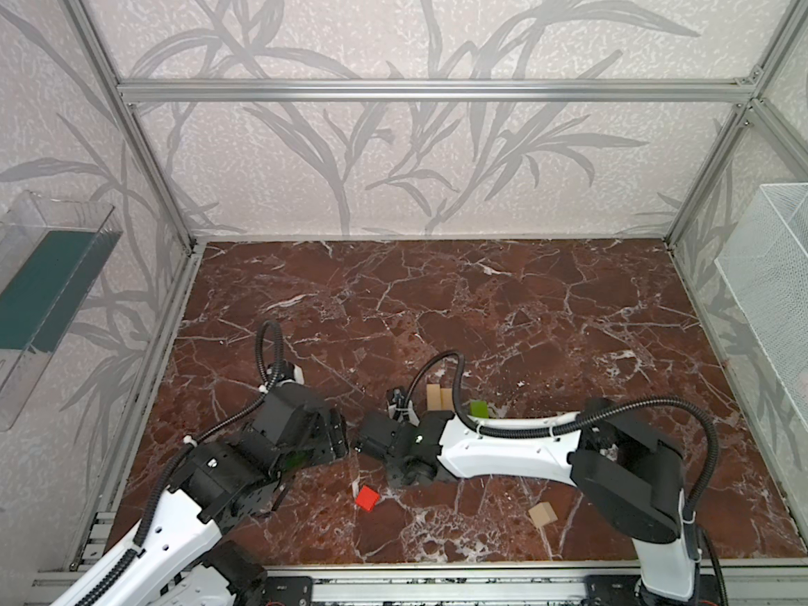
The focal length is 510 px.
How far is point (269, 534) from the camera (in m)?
0.820
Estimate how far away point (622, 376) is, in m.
1.008
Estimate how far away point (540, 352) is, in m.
1.044
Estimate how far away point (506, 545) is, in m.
0.810
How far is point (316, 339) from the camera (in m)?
1.060
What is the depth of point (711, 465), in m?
0.502
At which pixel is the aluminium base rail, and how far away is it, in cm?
(454, 605), 76.5 cm
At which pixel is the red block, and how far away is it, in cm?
(367, 497), 84.9 cm
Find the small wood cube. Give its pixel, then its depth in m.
(543, 514), 0.826 m
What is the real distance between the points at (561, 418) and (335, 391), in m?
0.546
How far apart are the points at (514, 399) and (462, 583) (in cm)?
32.6
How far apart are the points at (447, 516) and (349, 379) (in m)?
0.310
